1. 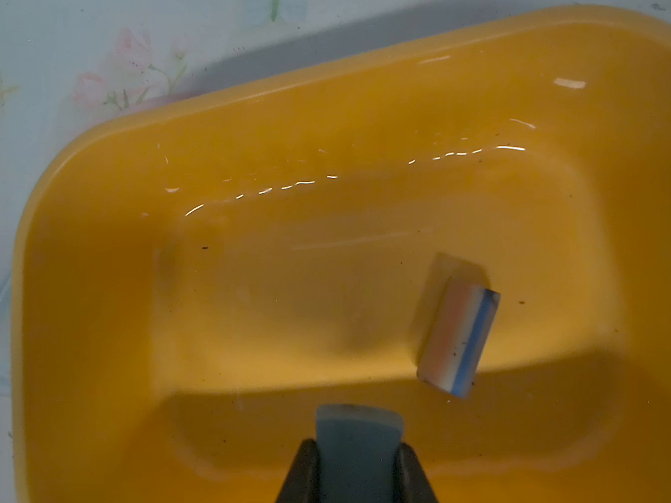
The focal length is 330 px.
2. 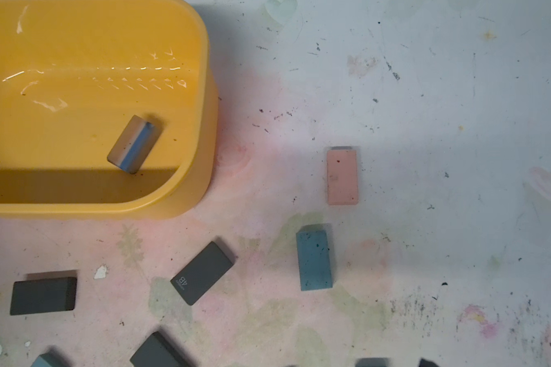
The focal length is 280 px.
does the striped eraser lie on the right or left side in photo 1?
right
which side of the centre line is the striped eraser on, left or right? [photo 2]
left
